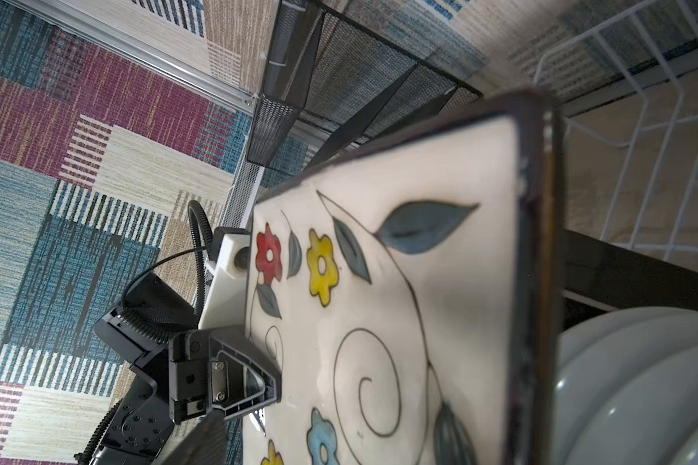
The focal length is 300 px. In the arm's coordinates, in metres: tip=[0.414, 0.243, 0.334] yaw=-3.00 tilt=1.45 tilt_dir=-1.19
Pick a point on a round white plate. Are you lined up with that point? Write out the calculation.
Round white plate: at (635, 433)
Where the gripper would land if lowered vertically: (382, 440)
Offset right in the picture: about 0.026 m
Offset up in the picture: about 0.011 m
Picture right, in the arm's axes = (cos(yaw), sin(yaw)) = (cos(-3.00), sin(-3.00)) = (-0.990, -0.141)
Picture up, in the arm's axes = (-sin(yaw), cos(yaw)) = (0.141, -0.990)
Move = offset right * picture right + offset up * picture up = 0.026 * (-0.990, -0.141) + 0.011 * (0.141, -0.990) = (-0.024, -0.015) m
New position = tip + move = (0.414, 0.243) + (-0.024, -0.015) = (0.390, 0.228) m
Length of the move = sqrt((-0.024)^2 + (-0.015)^2) = 0.028 m
Lined up (within 0.02 m)? 0.028 >= 0.02, so no
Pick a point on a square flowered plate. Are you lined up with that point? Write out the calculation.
Square flowered plate: at (402, 291)
Where the gripper would land if lowered vertically: (382, 440)
Offset right in the picture: about 0.040 m
Offset up in the picture: about 0.026 m
Picture right, in the arm's axes = (cos(yaw), sin(yaw)) = (cos(-3.00), sin(-3.00)) = (-0.990, -0.141)
Picture up, in the arm's axes = (-sin(yaw), cos(yaw)) = (0.141, -0.990)
Move = offset right * picture right + offset up * picture up = 0.040 * (-0.990, -0.141) + 0.026 * (0.141, -0.990) = (-0.036, -0.031) m
New position = tip + move = (0.414, 0.243) + (-0.036, -0.031) = (0.378, 0.212) m
Length of the move = sqrt((-0.036)^2 + (-0.031)^2) = 0.048 m
Lined up (within 0.02 m)? 0.048 >= 0.02, so no
